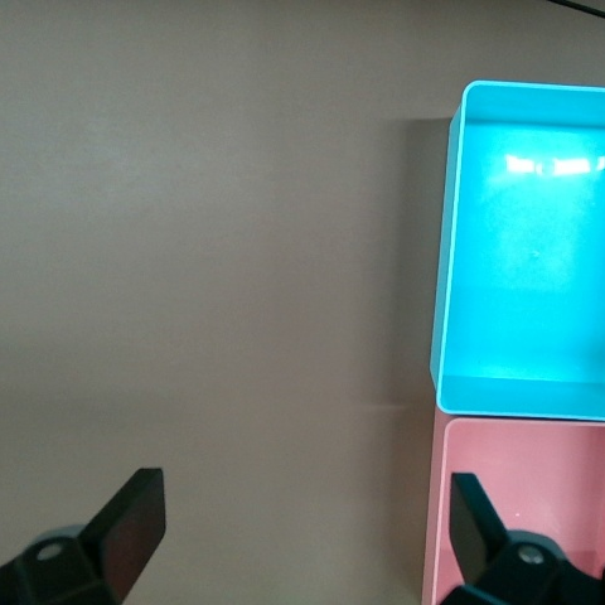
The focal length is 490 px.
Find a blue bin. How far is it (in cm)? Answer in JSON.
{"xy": [576, 192], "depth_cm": 56.0}
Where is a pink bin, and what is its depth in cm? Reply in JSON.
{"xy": [582, 484], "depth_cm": 60.8}
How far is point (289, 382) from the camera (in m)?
0.593
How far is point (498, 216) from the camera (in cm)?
56.4
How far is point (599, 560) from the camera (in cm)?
61.4
